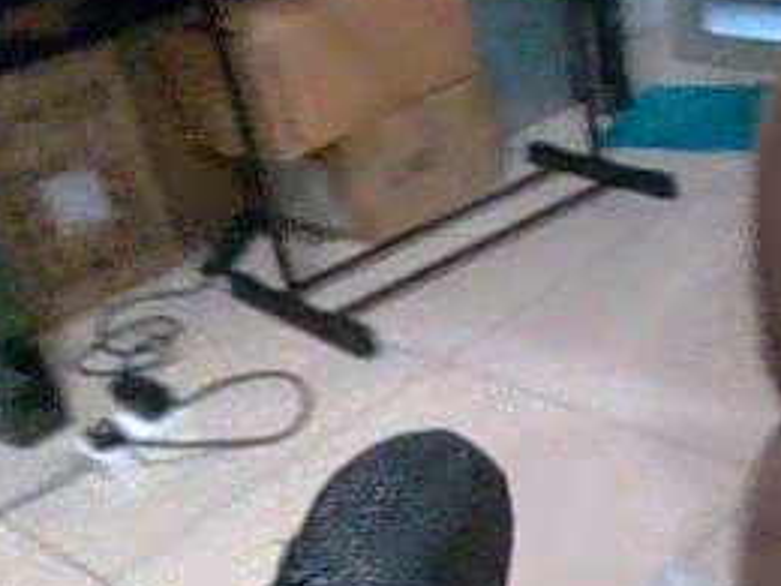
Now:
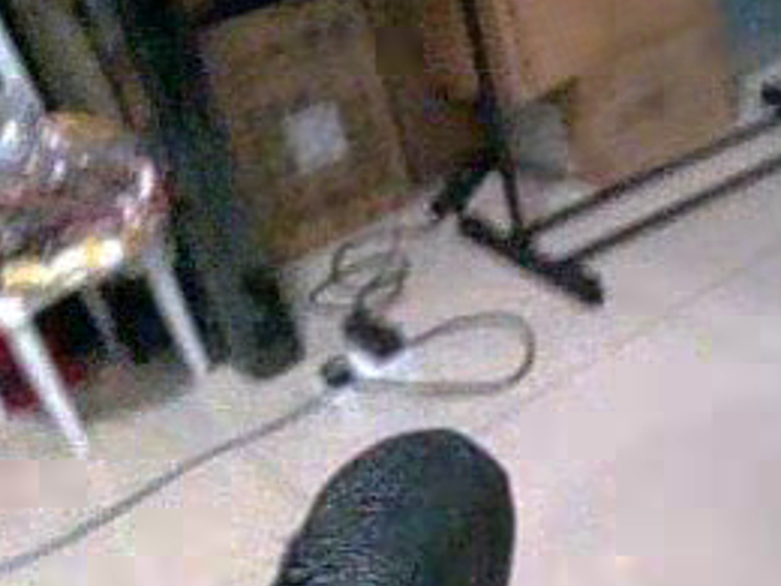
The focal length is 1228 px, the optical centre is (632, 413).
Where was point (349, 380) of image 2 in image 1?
[119, 442]
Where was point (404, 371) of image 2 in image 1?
[176, 430]
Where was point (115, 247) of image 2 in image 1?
out of view
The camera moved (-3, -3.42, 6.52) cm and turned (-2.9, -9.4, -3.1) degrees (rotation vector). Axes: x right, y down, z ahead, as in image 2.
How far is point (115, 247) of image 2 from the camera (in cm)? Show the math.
In image 1: out of view, so can't triangulate
Depth by eye ≈ 157.9 cm
